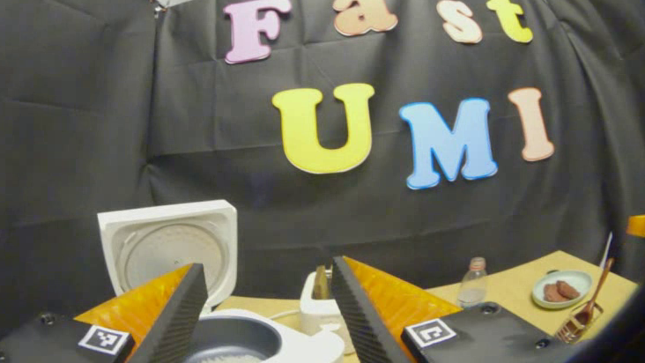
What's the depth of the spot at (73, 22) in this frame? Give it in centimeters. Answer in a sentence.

The z-distance from the camera to the spot at (73, 22) is 54.7 centimetres.

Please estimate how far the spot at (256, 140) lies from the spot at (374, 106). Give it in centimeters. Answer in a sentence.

Taking depth into account, the spot at (256, 140) and the spot at (374, 106) are 43.2 centimetres apart.

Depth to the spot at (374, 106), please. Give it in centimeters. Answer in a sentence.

The distance between the lens and the spot at (374, 106) is 91.8 centimetres.

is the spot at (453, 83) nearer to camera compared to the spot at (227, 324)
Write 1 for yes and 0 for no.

0

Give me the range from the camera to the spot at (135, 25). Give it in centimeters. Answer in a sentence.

The camera sees the spot at (135, 25) at a depth of 87.8 centimetres.

